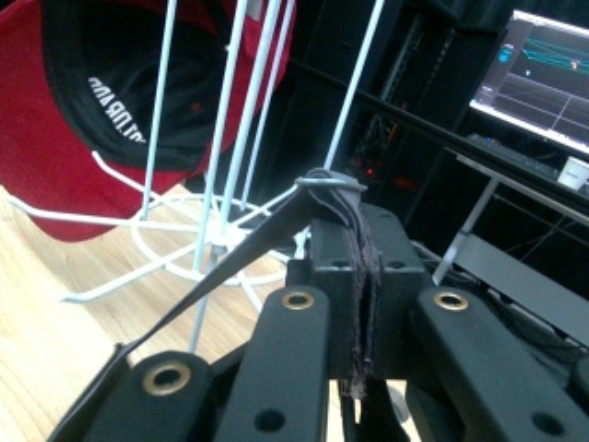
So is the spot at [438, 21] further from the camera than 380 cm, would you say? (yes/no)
no

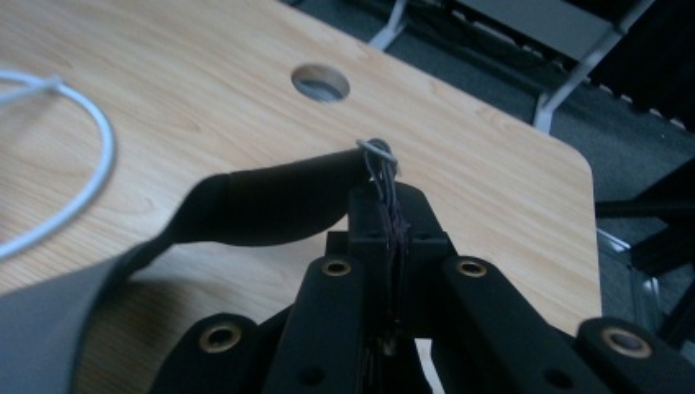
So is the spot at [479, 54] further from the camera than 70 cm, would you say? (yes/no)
yes

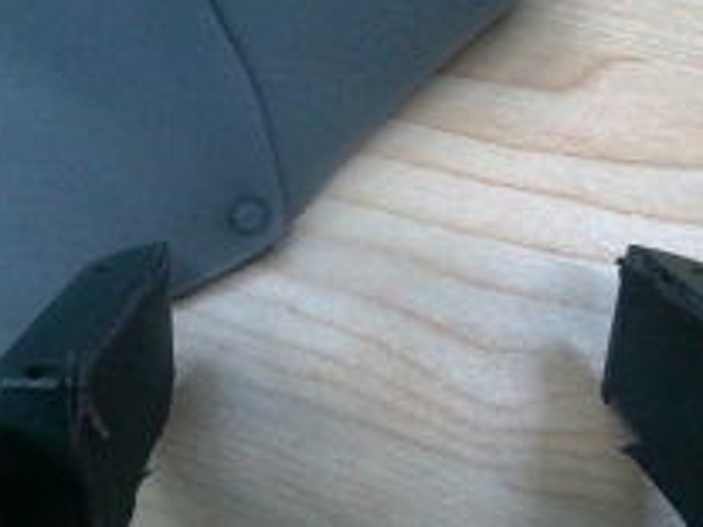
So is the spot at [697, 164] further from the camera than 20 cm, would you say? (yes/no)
no

